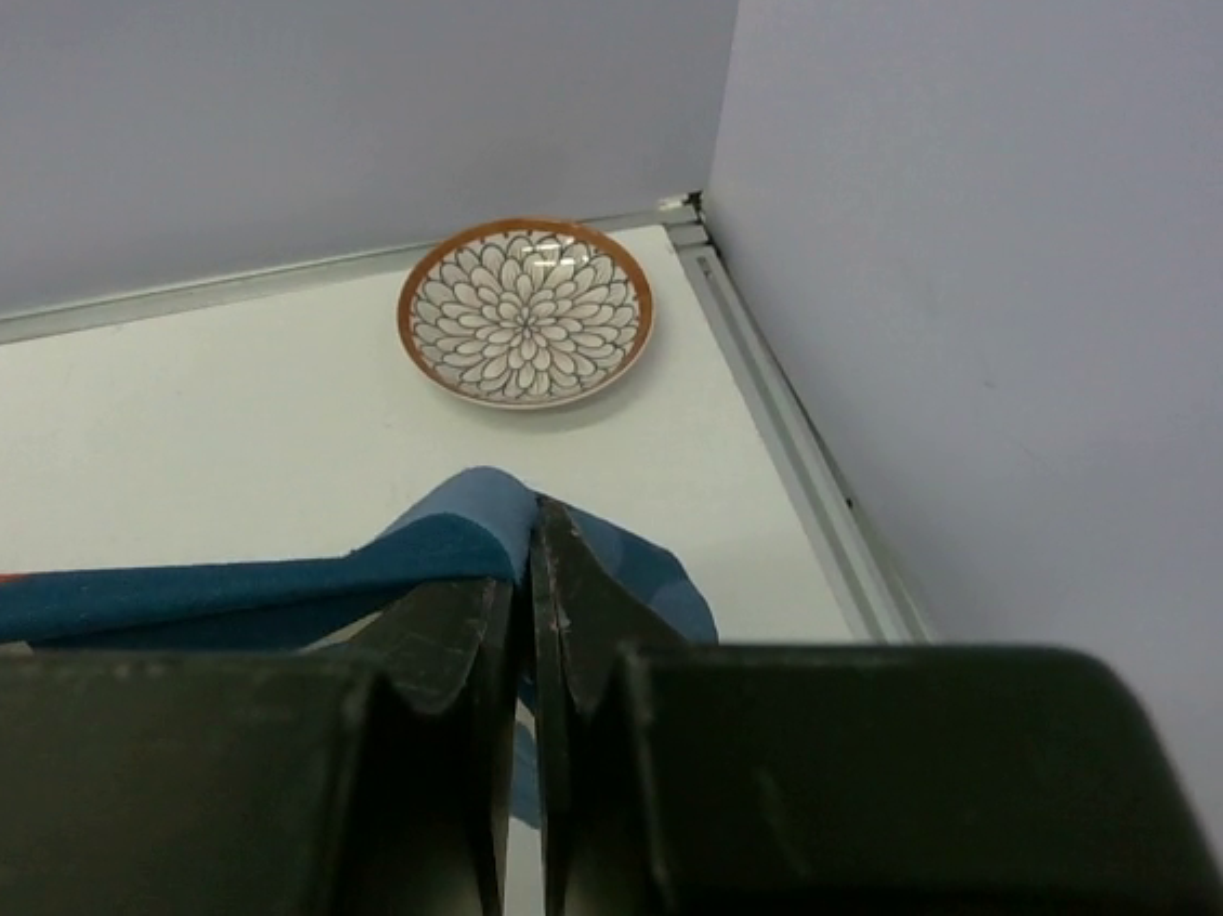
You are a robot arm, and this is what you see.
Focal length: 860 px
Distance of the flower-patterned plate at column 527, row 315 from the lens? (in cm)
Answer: 71.0 cm, roughly.
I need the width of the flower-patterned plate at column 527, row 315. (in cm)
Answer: Something like 20.2 cm.
